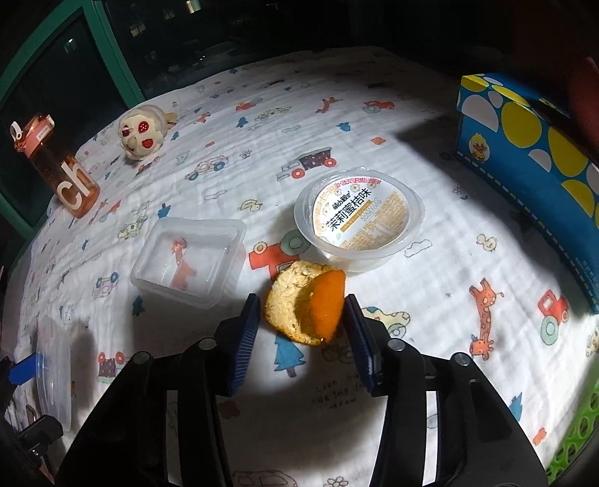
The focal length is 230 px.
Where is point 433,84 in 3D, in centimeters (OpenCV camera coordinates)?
(22.6, -26.9, 27.8)

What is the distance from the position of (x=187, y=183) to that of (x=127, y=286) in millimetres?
126

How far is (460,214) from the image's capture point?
14.2cm

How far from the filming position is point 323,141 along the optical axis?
0.709 ft

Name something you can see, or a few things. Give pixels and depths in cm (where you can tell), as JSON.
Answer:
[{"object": "blue box", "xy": [524, 157]}, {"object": "jelly cup", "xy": [359, 215], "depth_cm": 12.9}, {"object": "peel", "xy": [305, 301], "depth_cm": 11.8}, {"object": "clear tray", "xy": [188, 262]}]

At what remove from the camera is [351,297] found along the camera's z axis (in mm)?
115

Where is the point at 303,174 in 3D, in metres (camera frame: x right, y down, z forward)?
(0.002, -0.058, 0.193)

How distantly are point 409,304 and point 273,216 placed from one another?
11.4 cm

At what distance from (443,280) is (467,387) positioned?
8.2 centimetres

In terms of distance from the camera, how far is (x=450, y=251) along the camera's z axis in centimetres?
12.9

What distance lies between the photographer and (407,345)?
0.075 metres

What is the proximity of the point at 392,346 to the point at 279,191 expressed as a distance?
0.147 metres

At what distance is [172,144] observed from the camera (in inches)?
11.76

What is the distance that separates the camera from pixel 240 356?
7.9 cm

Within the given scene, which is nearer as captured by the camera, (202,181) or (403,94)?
(202,181)

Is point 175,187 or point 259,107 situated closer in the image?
point 175,187

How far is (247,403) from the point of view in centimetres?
10.4

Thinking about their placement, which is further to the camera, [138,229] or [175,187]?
[175,187]
